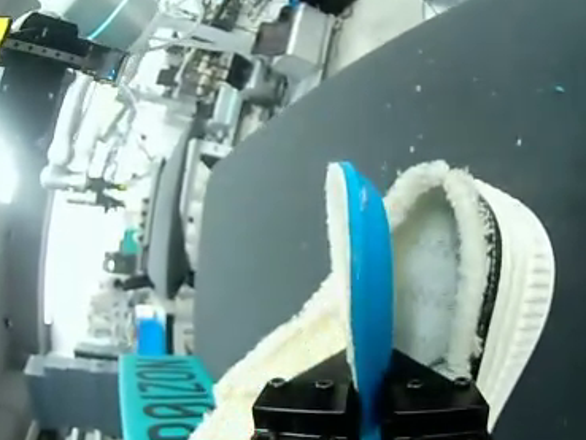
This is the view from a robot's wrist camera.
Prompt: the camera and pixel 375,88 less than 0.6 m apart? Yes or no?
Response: Yes

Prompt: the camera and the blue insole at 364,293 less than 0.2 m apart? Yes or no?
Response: Yes

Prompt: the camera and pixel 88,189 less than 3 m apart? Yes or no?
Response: Yes

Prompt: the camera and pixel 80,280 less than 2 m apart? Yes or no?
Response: No

